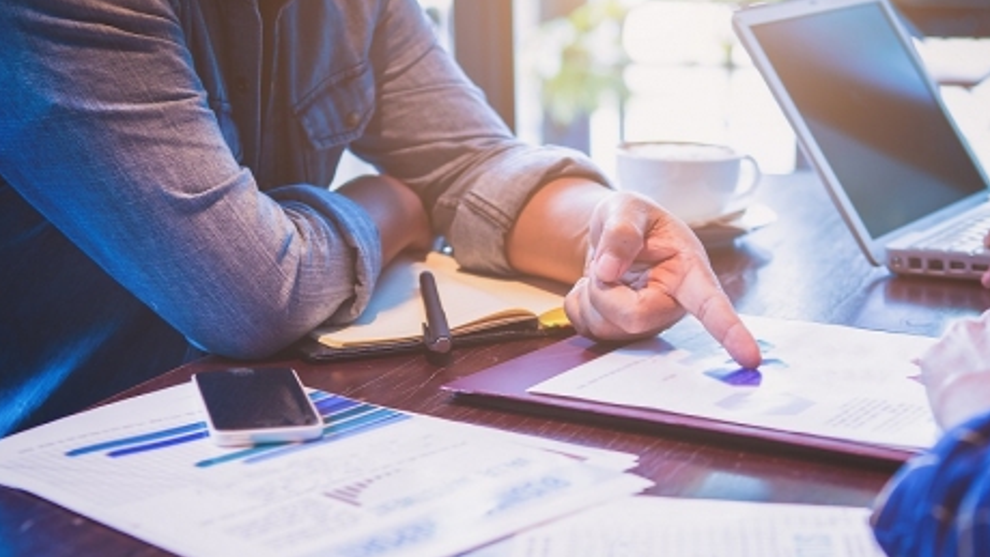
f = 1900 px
How far is the clipboard at column 620, row 416 away from the document with bar chart at column 304, row 489?
16.2 cm
Say the depth of the clipboard at column 620, row 416.
90.7 cm
